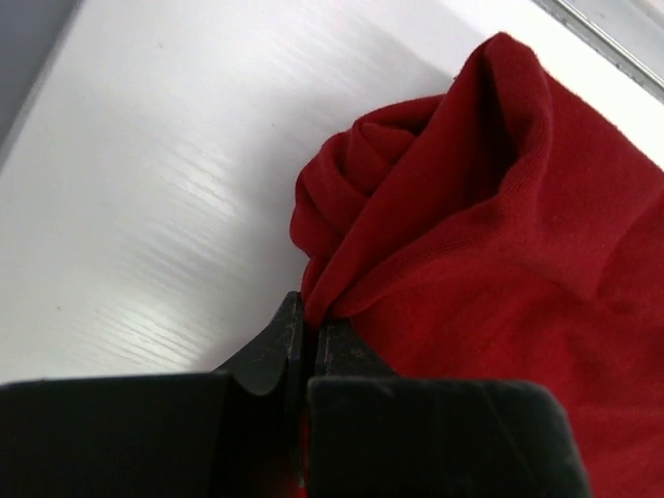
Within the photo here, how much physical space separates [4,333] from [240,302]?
9.2 cm

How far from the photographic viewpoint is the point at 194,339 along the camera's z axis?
170 mm

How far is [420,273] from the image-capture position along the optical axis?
12.5 centimetres

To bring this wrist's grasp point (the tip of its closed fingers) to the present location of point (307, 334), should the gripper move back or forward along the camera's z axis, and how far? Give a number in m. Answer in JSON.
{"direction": "back", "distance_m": 0.046}

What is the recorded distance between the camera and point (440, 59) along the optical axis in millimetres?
167

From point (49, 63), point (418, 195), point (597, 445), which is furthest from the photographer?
point (597, 445)

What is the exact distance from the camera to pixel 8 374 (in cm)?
16.1

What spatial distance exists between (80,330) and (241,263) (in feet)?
0.230

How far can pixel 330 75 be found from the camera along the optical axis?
0.162 m

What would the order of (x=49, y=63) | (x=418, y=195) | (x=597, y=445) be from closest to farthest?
1. (x=418, y=195)
2. (x=49, y=63)
3. (x=597, y=445)

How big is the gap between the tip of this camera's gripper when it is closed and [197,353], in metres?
0.062

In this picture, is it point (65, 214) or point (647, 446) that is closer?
point (65, 214)

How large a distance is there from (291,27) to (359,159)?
0.068m

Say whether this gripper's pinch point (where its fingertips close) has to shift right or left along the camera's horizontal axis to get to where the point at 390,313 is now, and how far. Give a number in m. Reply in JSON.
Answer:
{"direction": "right", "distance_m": 0.024}

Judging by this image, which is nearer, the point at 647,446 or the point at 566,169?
the point at 566,169

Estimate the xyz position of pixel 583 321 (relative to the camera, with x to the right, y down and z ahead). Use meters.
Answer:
(0.100, 0.027, 0.161)

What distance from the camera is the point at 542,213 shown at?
13.9 centimetres

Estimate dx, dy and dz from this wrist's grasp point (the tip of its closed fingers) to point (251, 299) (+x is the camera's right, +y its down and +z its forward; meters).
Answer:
(-0.029, 0.003, 0.022)

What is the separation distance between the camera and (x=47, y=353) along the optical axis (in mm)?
162

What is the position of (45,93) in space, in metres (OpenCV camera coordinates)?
(-0.108, -0.060, 0.149)

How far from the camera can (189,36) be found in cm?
15.3

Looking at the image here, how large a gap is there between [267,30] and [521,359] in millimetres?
161

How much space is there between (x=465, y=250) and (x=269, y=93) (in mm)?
97

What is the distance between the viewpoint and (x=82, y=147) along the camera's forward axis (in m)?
0.153

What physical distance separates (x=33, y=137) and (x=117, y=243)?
49 millimetres

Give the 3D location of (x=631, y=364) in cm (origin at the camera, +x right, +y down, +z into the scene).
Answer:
(12.6, 4.7, 17.0)

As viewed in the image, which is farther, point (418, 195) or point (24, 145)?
point (24, 145)
